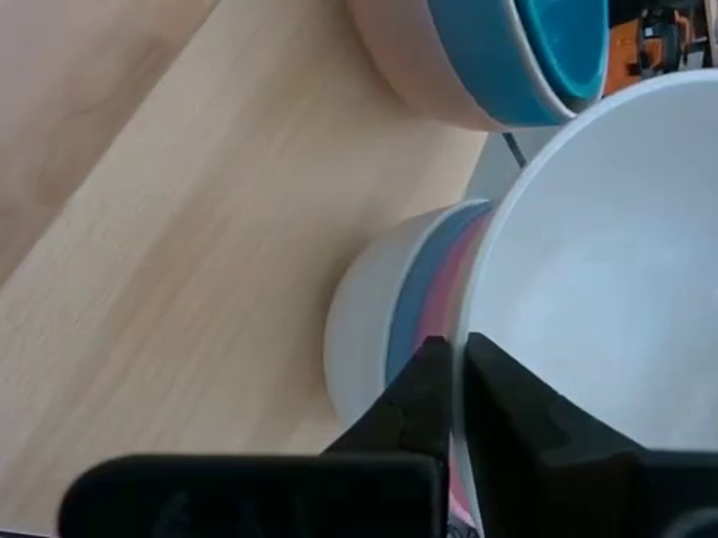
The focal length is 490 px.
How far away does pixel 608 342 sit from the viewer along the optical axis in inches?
5.58

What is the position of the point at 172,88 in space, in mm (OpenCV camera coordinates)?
(-73, -71, 196)

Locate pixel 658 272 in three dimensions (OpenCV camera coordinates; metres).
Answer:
(0.092, 0.001, 0.140)

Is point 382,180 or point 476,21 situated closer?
point 476,21

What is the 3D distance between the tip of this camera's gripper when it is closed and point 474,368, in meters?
0.022

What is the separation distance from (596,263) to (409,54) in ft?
0.472

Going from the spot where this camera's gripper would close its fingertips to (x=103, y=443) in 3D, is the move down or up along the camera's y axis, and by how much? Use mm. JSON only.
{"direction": "down", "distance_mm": 45}

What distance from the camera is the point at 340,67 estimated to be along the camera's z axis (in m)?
0.256

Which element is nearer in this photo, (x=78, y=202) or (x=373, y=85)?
(x=78, y=202)

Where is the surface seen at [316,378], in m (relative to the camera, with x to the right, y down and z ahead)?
(-0.022, 0.057, 0.255)

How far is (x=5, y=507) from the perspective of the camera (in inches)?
6.48

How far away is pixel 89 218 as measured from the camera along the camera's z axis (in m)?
0.178

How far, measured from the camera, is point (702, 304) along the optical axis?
0.461ft

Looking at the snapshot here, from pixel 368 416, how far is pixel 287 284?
0.176 metres

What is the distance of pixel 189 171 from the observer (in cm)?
20.2

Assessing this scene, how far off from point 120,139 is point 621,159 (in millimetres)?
169

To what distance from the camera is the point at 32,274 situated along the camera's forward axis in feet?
0.549

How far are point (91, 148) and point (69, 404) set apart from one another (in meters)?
0.192

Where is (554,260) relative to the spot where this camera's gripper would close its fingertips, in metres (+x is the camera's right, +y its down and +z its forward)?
(0.036, -0.022, 0.026)

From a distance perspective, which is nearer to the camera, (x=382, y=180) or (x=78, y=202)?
(x=78, y=202)

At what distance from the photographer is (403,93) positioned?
0.852ft

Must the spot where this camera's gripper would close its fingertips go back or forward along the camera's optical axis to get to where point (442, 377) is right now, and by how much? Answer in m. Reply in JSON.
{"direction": "back", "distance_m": 0.027}

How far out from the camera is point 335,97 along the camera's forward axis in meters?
0.254

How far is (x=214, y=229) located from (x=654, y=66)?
3203mm

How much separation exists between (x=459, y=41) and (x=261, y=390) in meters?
0.181

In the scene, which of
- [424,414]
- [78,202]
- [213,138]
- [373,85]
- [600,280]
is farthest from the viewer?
[373,85]

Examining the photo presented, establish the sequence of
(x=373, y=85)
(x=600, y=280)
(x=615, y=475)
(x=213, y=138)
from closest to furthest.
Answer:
(x=615, y=475) < (x=600, y=280) < (x=213, y=138) < (x=373, y=85)
